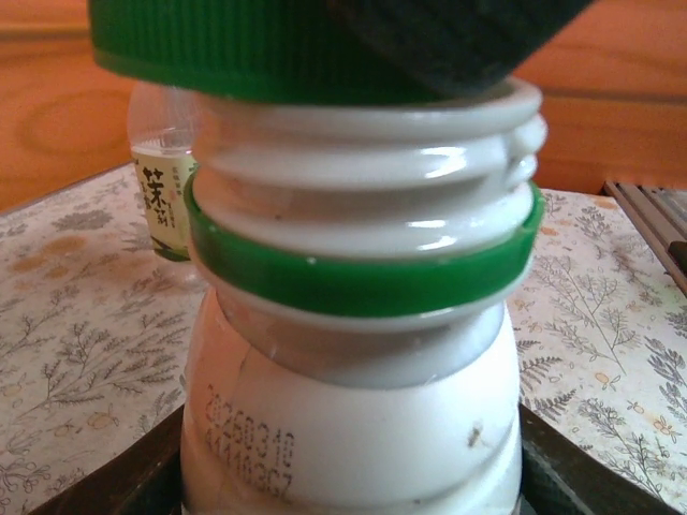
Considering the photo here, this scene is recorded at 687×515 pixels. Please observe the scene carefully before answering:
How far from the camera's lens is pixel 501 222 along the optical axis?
0.184 feet

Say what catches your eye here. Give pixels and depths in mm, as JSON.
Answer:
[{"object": "bottle", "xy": [354, 430], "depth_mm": 55}]

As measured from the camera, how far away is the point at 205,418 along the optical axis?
0.063m

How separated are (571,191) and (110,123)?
728mm

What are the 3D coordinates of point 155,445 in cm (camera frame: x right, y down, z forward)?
(-2.9, 2.9, 6.4)

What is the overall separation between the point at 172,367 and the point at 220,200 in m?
0.255

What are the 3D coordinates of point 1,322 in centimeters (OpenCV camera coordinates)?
(-25.8, 5.0, 31.2)

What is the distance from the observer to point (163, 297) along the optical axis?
1.132 feet

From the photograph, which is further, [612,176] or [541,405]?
[612,176]

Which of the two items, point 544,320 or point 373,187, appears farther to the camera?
point 544,320

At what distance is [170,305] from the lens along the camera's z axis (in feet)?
1.103

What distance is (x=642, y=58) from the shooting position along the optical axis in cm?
54.0

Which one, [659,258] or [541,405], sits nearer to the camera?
[541,405]

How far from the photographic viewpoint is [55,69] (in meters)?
0.556

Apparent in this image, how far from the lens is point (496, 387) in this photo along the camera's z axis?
0.210 ft

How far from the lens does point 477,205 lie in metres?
0.055

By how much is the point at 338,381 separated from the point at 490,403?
0.024 m

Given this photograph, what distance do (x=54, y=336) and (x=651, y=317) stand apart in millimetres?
463
